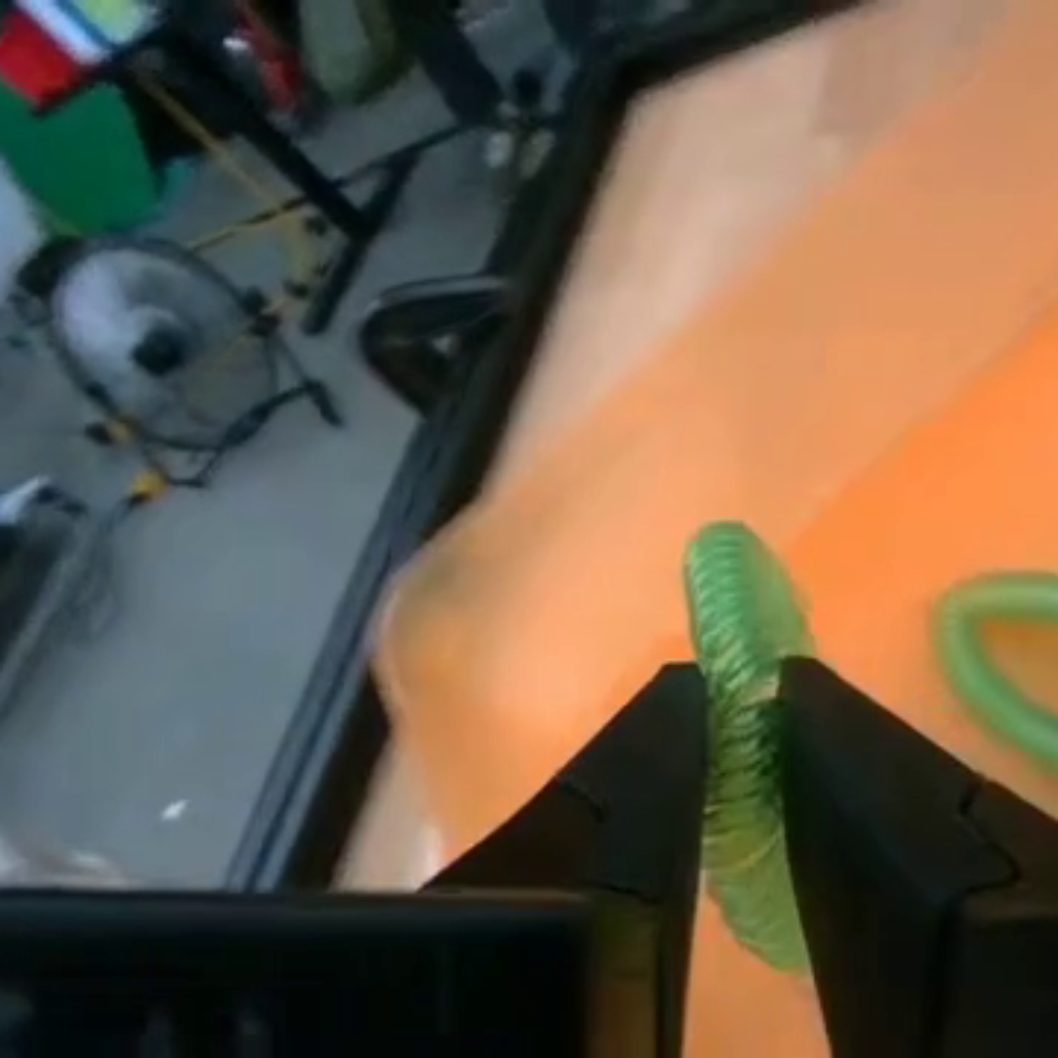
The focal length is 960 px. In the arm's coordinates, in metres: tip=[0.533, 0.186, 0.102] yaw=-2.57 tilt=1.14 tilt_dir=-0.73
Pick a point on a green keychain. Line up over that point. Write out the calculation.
Green keychain: at (736, 706)
Going straight down, the gripper lands at: (990, 948)
Offset right in the image ≈ 0.002 m
Offset up in the image ≈ -0.005 m (measured parallel to the ground, though from here the point appears above the landing spot)
Image right, in the arm's axes = (cos(yaw), sin(yaw)) = (cos(-2.57), sin(-2.57)) = (-0.841, -0.541)
Image up, in the arm's axes = (-sin(yaw), cos(yaw)) = (0.541, -0.841)
Move = offset right · image right + offset up · image up = 0.002 · (-0.841, -0.541) + (-0.005) · (0.541, -0.841) = (-0.004, 0.003) m
New position = tip + move = (0.533, 0.186) + (-0.004, 0.003) = (0.529, 0.189) m
Distance to move = √((-0.004)² + 0.003²) = 0.005 m
Already lined up (within 0.02 m)? 0.005 < 0.02, so yes
